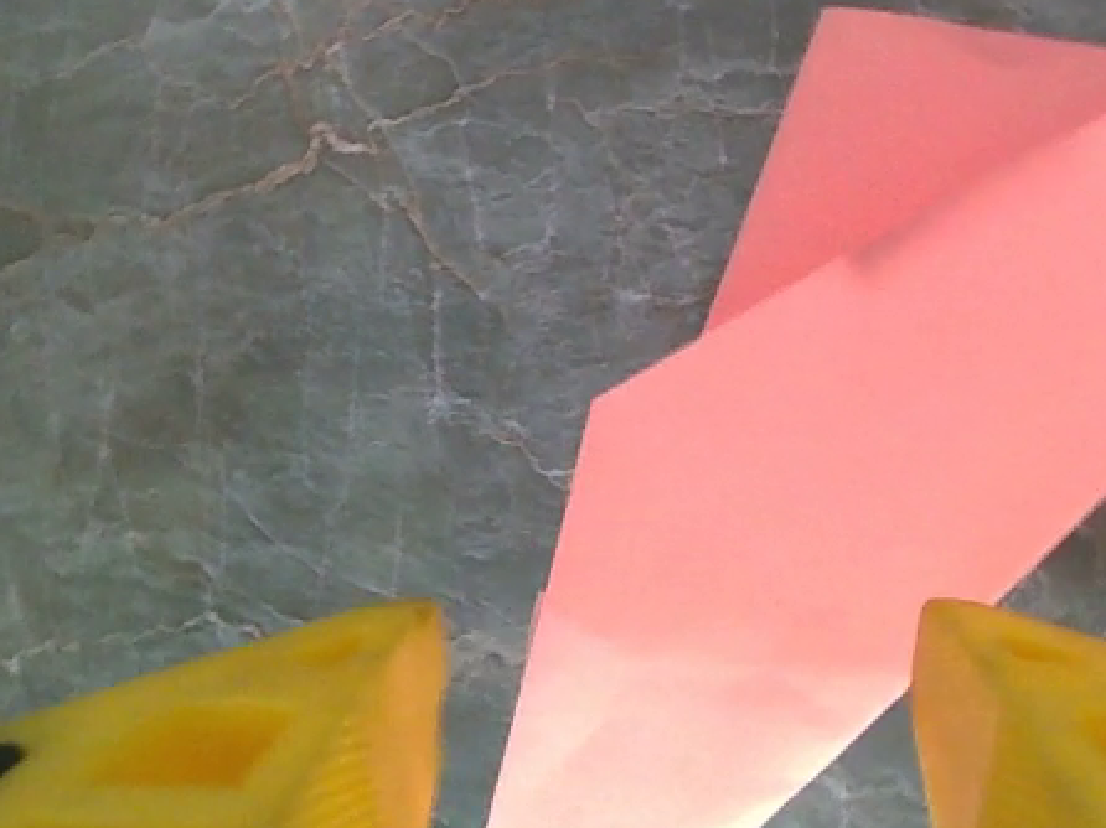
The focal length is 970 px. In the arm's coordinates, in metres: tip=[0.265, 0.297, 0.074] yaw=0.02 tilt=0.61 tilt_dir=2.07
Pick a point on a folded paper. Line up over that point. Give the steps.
Folded paper: at (943, 489)
Where the gripper would land: (778, 557)
Offset right in the picture ≈ 0.022 m
Offset up in the picture ≈ 0.010 m
Picture right, in the arm's axes = (cos(yaw), sin(yaw)) = (cos(0.02), sin(0.02)) = (1.000, 0.020)
Picture up, in the arm's axes = (-sin(yaw), cos(yaw)) = (-0.020, 1.000)
Move = offset right · picture right + offset up · picture up = 0.022 · (1.000, 0.020) + 0.010 · (-0.020, 1.000) = (0.022, 0.010) m
Goal = tip + move = (0.265, 0.297) + (0.022, 0.010) = (0.287, 0.307) m
Distance to move = √(0.022² + 0.010²) = 0.024 m
Lined up to begin with (within 0.02 m)? 0.024 ≥ 0.02, so no
